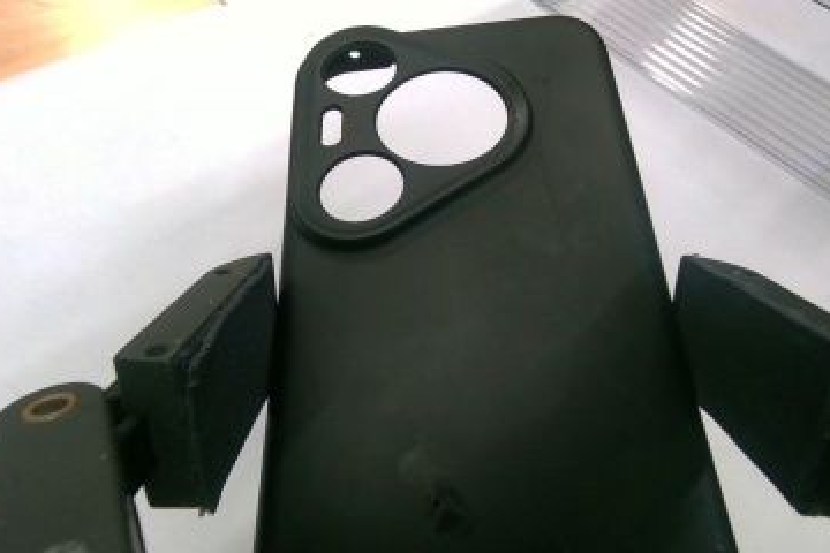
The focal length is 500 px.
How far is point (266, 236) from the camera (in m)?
0.213
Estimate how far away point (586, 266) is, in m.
0.092
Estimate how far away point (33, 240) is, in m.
0.199
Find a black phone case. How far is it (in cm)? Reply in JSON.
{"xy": [485, 429], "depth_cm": 8.2}
